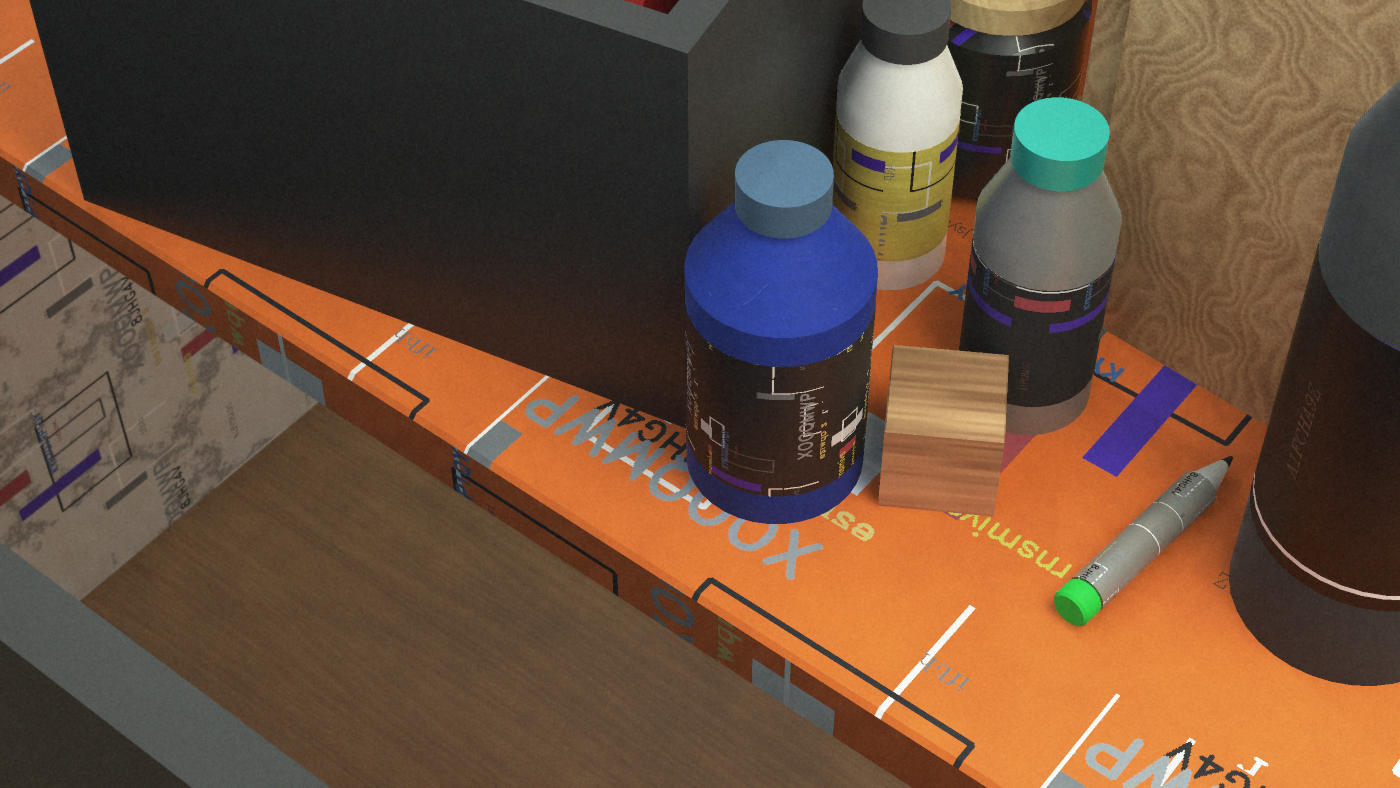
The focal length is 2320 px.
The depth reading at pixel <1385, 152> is 61 centimeters.
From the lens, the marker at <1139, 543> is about 76 centimeters away.
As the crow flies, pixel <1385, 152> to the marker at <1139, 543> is 19 centimeters.
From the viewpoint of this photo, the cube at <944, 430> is 76 centimeters away.
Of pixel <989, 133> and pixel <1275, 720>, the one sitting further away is pixel <989, 133>.
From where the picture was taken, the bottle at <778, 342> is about 72 centimeters away.
